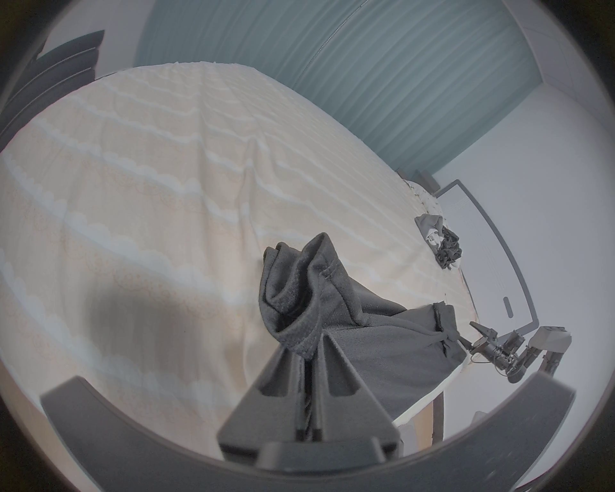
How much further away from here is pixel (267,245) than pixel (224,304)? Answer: 5.0 centimetres
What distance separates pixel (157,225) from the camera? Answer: 10.4 centimetres
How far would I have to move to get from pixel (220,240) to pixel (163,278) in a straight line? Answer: 5.6 centimetres
